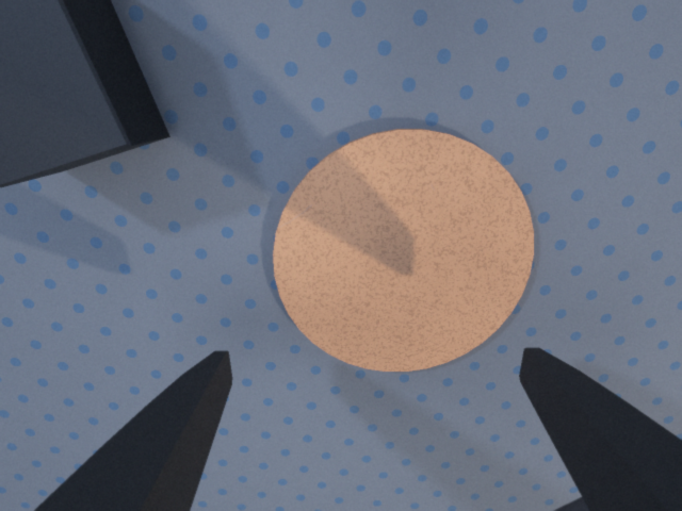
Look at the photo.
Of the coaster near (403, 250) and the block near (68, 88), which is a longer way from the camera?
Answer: the coaster
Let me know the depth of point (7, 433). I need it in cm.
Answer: 19.1cm
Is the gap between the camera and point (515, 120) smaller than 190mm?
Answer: yes
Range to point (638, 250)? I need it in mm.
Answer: 161mm
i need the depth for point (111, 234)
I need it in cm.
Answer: 15.5cm
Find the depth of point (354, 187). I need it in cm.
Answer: 14.6cm
